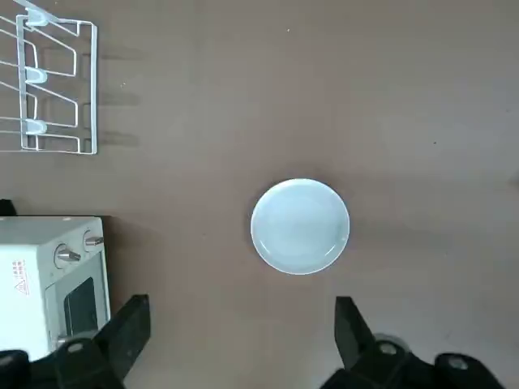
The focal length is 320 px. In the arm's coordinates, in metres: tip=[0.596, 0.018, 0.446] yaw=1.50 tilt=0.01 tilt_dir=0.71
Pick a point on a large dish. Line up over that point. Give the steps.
Large dish: at (299, 227)
Where the gripper would land: (258, 194)
Gap right in the image: about 0.078 m
Gap up in the image: about -0.063 m
Image right, in the arm's axes = (cos(yaw), sin(yaw)) = (cos(1.50), sin(1.50)) = (0.071, 0.997)
Image up, in the arm's axes = (-sin(yaw), cos(yaw)) = (-0.997, 0.071)
Move = gap right * image right + gap up * image up = 0.078 * (0.071, 0.997) + (-0.063) * (-0.997, 0.071) = (0.068, 0.073) m
Goal = tip + move = (0.596, 0.018) + (0.068, 0.073) = (0.664, 0.091) m
Distance to move = sqrt(0.068^2 + 0.073^2) = 0.100 m
Lined up before the move (within 0.02 m)? 0.100 >= 0.02, so no
